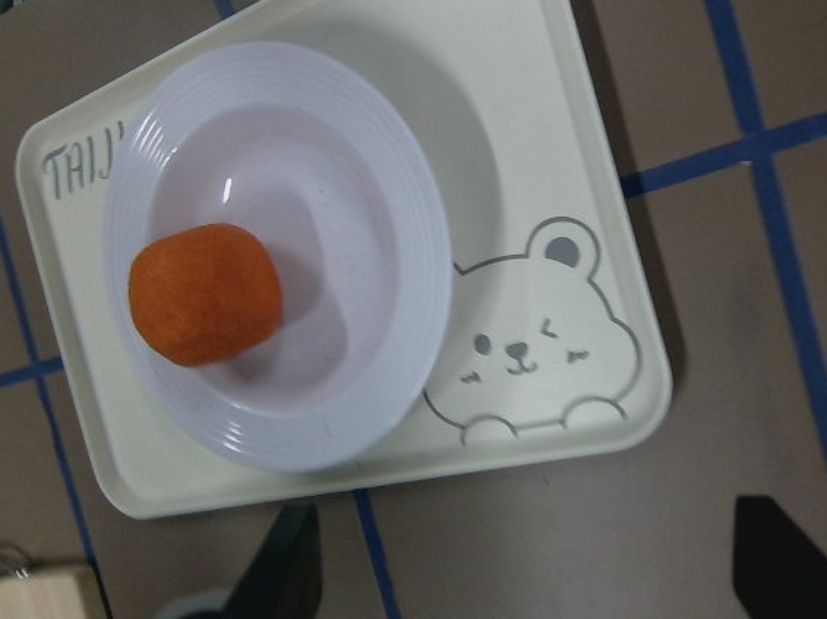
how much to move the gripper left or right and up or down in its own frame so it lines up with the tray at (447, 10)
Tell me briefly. It's 2.4 cm left and 16.1 cm up.
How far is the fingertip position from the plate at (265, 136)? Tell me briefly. I'd put it at 27.2 cm.
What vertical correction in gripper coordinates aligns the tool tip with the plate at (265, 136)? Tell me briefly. Move the gripper 10.5 cm up.
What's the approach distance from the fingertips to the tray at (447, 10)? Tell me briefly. Estimated 18.5 cm.
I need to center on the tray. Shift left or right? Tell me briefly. Looks like left.
